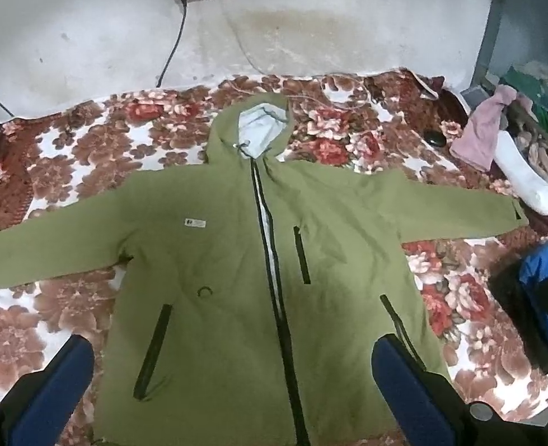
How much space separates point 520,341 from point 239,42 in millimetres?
1277

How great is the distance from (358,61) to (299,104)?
343 mm

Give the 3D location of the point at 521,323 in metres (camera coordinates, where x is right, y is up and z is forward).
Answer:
(0.602, -0.220, 0.643)

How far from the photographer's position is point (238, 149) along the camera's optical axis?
1008 millimetres

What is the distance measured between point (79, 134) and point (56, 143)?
93 mm

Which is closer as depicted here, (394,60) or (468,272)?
(468,272)

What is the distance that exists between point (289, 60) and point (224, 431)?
1.230m

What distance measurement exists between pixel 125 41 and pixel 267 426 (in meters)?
1.261

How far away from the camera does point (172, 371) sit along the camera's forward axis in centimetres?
55.7

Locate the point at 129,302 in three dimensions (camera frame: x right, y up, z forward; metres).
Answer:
(-0.291, -0.160, 0.640)

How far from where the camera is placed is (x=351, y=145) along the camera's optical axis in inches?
44.12

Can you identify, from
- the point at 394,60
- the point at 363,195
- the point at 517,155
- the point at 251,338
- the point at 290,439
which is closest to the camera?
the point at 290,439

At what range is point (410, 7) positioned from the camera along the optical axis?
3.616ft

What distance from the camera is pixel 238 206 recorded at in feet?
2.855

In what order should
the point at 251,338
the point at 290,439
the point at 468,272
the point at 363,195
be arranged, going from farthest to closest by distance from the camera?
the point at 363,195
the point at 468,272
the point at 251,338
the point at 290,439

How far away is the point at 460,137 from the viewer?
118.2 centimetres

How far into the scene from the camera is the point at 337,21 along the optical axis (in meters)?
1.134

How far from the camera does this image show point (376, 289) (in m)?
0.726

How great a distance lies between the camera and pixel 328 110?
1.206 m

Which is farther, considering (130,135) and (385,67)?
(385,67)

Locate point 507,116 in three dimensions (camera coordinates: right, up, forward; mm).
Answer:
(1005, 460, 1172)

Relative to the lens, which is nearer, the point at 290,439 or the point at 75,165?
the point at 290,439

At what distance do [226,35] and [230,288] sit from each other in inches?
36.42
